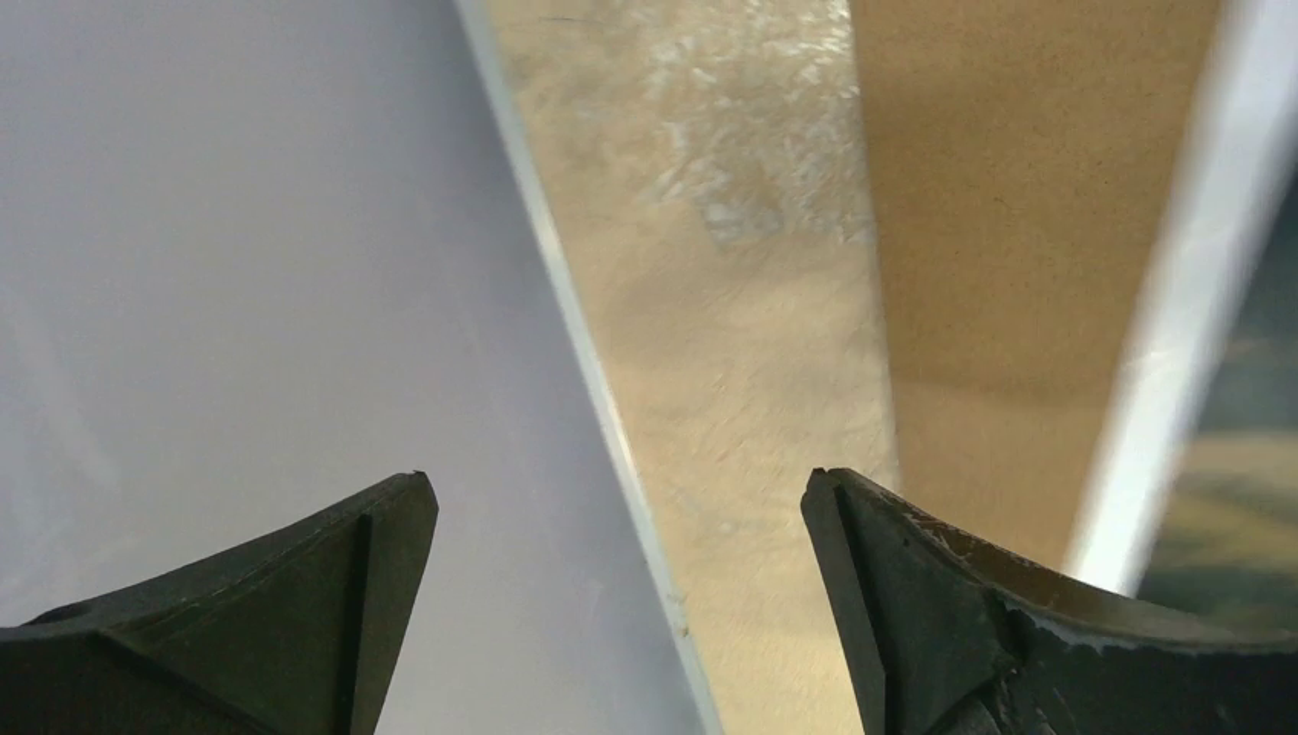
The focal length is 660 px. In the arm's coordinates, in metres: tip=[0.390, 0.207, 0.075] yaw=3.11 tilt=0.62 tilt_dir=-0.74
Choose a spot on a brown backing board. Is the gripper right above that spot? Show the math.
Brown backing board: pixel (1029, 95)
Where the gripper would land: (732, 379)
Offset right in the picture ~ 0.062 m
Offset up in the picture ~ 0.081 m
Picture right, in the arm's axes = (cos(yaw), sin(yaw)) = (cos(3.11), sin(3.11)) = (-1.000, 0.032)
Picture up, in the arm's axes = (-sin(yaw), cos(yaw)) = (-0.032, -1.000)
Move = offset right * picture right + offset up * picture up = 0.062 * (-1.000, 0.032) + 0.081 * (-0.032, -1.000) = (-0.065, -0.079) m
New position = tip + move = (0.390, 0.207) + (-0.065, -0.079) = (0.325, 0.128) m
Distance to move = sqrt((-0.065)**2 + (-0.079)**2) = 0.102 m
Lined up (within 0.02 m)? 0.102 >= 0.02, so no
